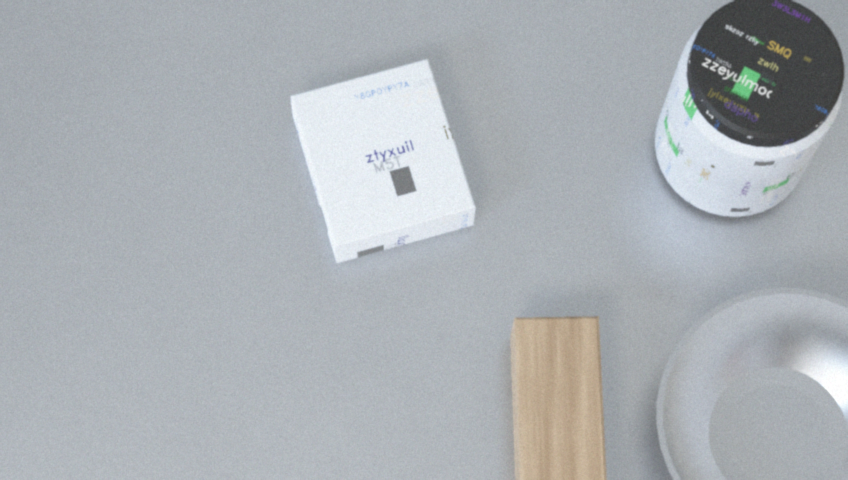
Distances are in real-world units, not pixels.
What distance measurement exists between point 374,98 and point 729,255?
0.630ft

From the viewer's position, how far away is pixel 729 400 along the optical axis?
39.92 inches

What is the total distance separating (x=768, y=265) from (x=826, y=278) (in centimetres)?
2.9

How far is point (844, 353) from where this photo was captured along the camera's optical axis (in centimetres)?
100.8

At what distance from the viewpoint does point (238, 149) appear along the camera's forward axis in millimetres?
1052

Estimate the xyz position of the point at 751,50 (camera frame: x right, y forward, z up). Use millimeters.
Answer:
(149, 953, 86)

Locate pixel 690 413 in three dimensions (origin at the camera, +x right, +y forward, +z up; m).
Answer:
(0.127, 1.002, -0.083)

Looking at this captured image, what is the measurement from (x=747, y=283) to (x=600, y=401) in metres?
0.110

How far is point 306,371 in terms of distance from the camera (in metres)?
1.019

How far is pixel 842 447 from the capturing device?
1008mm

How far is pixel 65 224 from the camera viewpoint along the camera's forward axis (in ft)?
3.407

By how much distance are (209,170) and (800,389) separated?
0.310 metres

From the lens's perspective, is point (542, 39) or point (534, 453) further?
point (542, 39)

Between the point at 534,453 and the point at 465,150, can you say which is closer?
the point at 534,453

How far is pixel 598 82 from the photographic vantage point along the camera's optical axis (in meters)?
1.066

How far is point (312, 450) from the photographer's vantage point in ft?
3.304

